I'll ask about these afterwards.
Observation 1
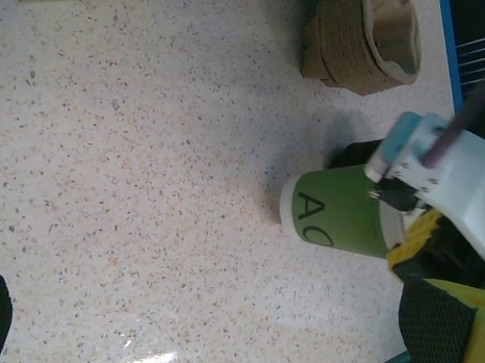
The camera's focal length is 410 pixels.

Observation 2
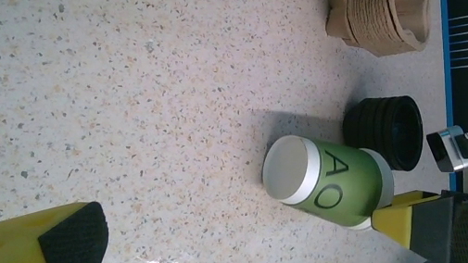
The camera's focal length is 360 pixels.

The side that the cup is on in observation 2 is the right.
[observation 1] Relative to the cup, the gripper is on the left.
